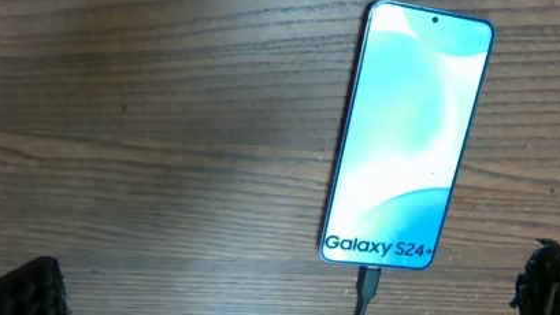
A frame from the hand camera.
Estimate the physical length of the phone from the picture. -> Looks like 15.6 cm.
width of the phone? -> Somewhere near 7.4 cm.
